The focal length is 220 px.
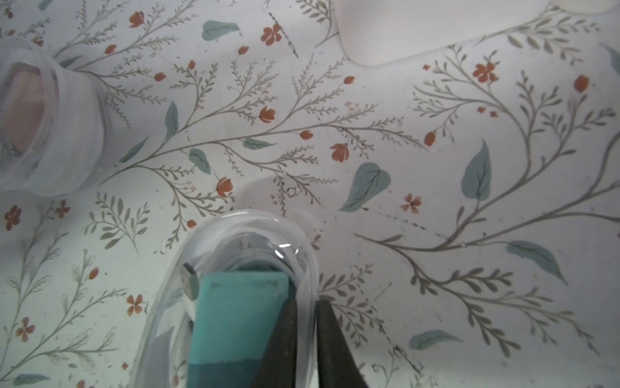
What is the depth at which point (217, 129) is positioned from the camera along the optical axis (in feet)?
0.50

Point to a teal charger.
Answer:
[238, 318]

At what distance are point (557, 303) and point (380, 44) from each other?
162 millimetres

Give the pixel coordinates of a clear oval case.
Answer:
(248,221)

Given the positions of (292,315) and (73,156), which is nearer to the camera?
(292,315)

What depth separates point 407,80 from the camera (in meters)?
0.14

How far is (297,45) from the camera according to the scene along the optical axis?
15.7 centimetres

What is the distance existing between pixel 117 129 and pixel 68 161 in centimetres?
3.8

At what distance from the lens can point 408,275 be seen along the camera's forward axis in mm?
116

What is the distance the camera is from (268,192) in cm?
13.8

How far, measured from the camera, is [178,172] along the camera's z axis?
0.498 feet

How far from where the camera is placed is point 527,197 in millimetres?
115

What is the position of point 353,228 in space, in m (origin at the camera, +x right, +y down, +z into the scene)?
(0.027, 0.021, 0.126)

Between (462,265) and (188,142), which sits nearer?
(462,265)

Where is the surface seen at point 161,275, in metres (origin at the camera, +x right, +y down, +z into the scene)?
(-0.093, 0.051, 0.139)

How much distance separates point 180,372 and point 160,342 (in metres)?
0.02

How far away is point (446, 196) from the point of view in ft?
0.40

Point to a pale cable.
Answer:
[235,259]

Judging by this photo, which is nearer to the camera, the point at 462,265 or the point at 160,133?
the point at 462,265

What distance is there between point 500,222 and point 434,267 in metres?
0.04
